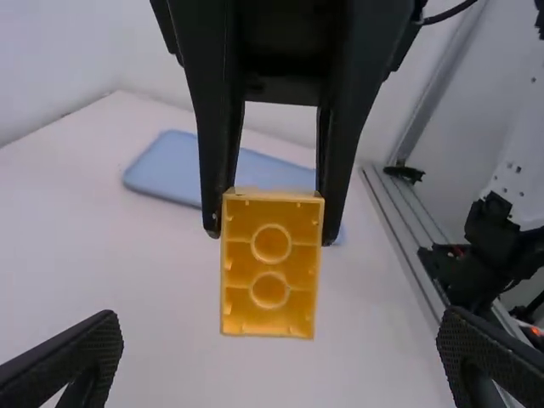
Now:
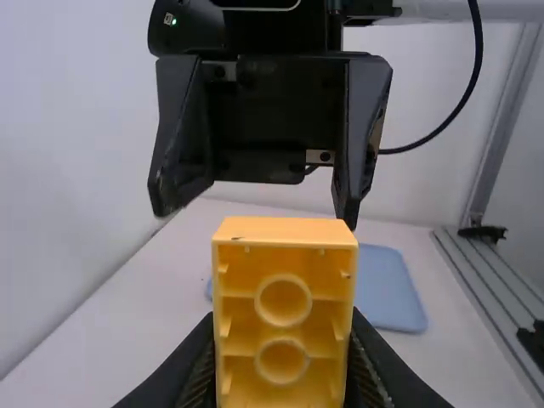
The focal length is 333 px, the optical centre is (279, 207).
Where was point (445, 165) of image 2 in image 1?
[385, 102]
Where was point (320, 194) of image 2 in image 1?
[260, 111]
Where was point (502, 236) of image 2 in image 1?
[420, 179]
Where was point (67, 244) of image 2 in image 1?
out of view
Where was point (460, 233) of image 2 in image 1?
[385, 170]
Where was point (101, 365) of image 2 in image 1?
out of view
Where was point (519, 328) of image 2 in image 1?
[420, 247]
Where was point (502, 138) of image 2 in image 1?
[441, 85]
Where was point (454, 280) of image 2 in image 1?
[372, 209]
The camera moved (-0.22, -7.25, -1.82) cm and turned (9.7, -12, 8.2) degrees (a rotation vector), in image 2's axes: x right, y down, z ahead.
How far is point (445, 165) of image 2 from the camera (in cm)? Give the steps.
In image 1: (385, 102)
Lens distortion: small
Without the rotation = (385, 102) rotated by (-9.7, 12, -8.2) degrees = (448, 135)
Parallax in y = 135 − 165 = -30 px
Pixels from centre = 135 − 207 = -72 px
Depth = (focal length × move down − pixels from centre × move ahead) ÷ parallax = (333 × (-7.25) − (-72) × (-1.82)) ÷ (-30) = (-2414.25 − 131.04) ÷ (-30) = -2545.29 ÷ (-30) = 84.8 cm
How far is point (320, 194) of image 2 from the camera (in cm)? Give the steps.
In image 1: (260, 111)
Lens distortion: small
Without the rotation = (260, 111) rotated by (-9.7, 12, -8.2) degrees = (320, 168)
Parallax in y = 168 − 194 = -26 px
Pixels from centre = 168 − 207 = -39 px
Depth = (focal length × move down − pixels from centre × move ahead) ÷ parallax = (333 × (-7.25) − (-39) × (-1.82)) ÷ (-26) = (-2414.25 − 70.98) ÷ (-26) = -2485.23 ÷ (-26) = 95.6 cm
